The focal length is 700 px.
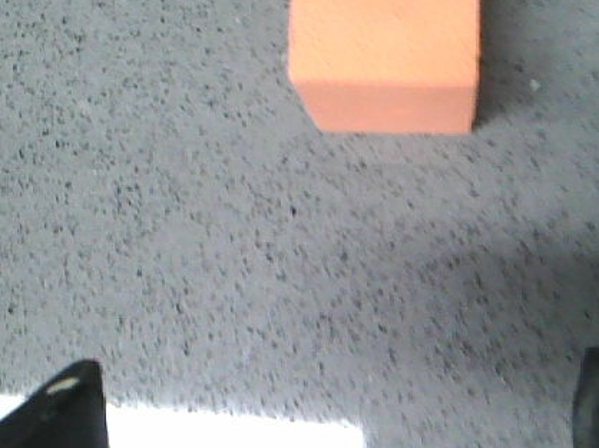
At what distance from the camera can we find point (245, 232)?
0.936ft

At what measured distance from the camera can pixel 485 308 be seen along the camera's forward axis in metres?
0.27

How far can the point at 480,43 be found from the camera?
0.28 metres

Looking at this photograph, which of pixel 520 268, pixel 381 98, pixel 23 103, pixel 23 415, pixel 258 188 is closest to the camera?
pixel 23 415

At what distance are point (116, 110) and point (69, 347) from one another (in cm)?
9.9

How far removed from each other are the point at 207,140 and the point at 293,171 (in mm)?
38

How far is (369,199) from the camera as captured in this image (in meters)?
0.28

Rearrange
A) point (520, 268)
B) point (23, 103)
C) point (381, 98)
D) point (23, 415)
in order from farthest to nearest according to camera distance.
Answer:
point (23, 103)
point (520, 268)
point (381, 98)
point (23, 415)

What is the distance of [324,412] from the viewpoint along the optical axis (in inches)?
10.67

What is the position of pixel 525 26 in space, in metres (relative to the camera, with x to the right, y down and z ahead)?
(0.090, -0.078, 0.276)

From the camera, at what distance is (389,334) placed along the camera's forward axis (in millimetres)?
270

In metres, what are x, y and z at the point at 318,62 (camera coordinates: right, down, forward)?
(0.006, -0.052, 0.224)

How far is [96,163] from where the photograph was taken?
30.0 cm

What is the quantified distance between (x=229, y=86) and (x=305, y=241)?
7.2 centimetres

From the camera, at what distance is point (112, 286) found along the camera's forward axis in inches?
11.51

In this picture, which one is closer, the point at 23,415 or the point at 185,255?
the point at 23,415

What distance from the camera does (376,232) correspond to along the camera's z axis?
27.6cm

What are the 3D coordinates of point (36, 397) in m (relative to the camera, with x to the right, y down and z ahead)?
(-0.036, 0.024, 0.102)

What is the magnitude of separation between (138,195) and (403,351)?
4.92 inches

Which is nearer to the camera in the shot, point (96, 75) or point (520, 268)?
point (520, 268)

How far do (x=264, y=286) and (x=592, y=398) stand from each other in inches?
7.26

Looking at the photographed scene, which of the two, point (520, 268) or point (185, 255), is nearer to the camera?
point (520, 268)

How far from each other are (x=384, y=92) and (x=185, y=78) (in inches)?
4.11
